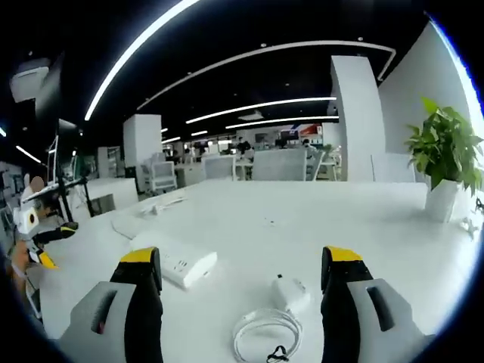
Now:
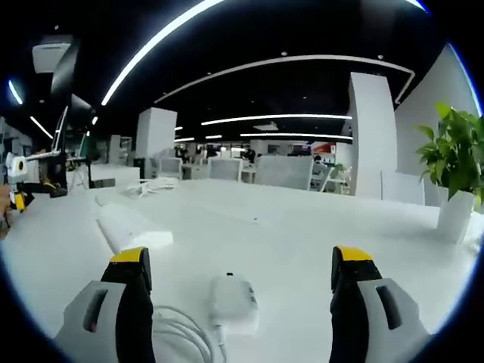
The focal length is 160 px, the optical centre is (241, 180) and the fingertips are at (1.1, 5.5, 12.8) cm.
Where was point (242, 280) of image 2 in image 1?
[292, 278]
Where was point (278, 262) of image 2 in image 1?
[304, 257]
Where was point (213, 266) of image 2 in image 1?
[259, 272]
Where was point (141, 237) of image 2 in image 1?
[196, 265]
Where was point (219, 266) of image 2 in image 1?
[263, 271]
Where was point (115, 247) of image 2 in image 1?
[171, 279]
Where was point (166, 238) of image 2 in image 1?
[212, 259]
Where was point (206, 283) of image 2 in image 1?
[265, 286]
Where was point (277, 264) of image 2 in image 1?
[303, 259]
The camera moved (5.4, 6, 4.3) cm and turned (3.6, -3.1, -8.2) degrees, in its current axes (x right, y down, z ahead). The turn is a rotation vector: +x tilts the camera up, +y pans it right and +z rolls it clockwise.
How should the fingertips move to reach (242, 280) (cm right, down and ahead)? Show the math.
Match in image 1: (292, 278)
Lens distortion: too large to triangulate
Estimated depth ≈ 11.7 cm
Right of the camera ≈ 0.0 cm
Down from the camera ≈ 8.5 cm
Offset = (right, down, depth) - fingertips = (0.0, 8.5, 11.7) - (1.1, 5.5, 12.8) = (-1.1, 3.0, -1.1) cm
Between the fingers? no
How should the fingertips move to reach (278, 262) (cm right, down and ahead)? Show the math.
Match in image 1: (304, 257)
Lens distortion: too large to triangulate
Estimated depth ≈ 19.6 cm
Right of the camera ≈ 5.1 cm
Down from the camera ≈ 11.2 cm
Offset = (right, down, depth) - fingertips = (5.1, 11.2, 19.6) - (1.1, 5.5, 12.8) = (4.0, 5.7, 6.8) cm
Between the fingers? no
